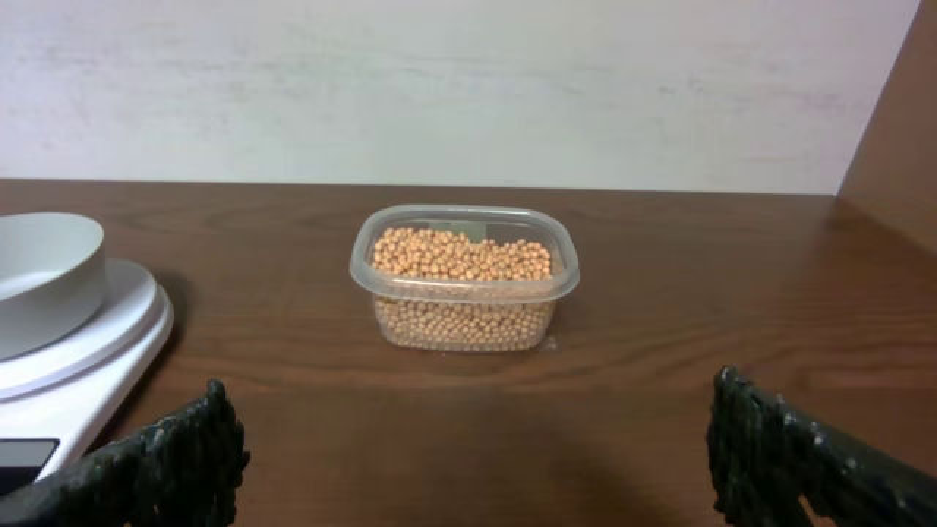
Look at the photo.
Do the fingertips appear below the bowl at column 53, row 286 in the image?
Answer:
Yes.
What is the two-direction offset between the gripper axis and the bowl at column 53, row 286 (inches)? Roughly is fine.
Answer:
9 inches to the left / 2 inches down.
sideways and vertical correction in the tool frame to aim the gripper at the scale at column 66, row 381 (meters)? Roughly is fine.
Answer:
0.24 meters to the left / 0.11 meters down.
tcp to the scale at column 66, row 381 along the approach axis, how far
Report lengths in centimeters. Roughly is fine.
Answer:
~16 centimeters.
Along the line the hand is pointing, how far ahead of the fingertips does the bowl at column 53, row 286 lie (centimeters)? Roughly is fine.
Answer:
~17 centimeters.
